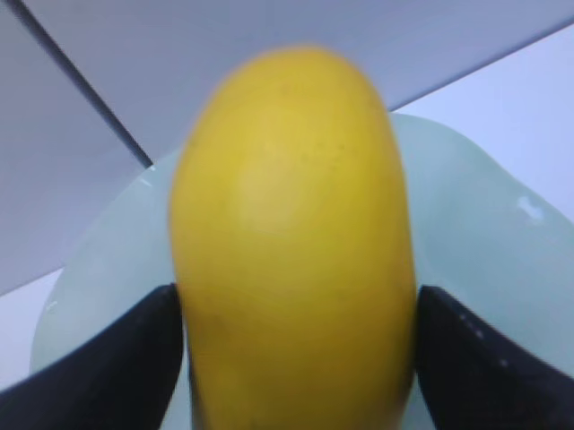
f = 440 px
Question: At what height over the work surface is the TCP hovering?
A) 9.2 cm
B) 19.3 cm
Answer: A

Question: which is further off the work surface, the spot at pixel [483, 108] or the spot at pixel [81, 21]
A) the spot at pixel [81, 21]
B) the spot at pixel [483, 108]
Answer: A

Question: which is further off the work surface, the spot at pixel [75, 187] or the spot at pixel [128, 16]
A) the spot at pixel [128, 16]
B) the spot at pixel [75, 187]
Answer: A

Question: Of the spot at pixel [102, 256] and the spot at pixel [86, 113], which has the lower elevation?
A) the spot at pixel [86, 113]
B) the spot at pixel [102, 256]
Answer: B

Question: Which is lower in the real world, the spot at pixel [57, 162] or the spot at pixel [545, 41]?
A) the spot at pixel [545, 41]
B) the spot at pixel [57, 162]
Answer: A

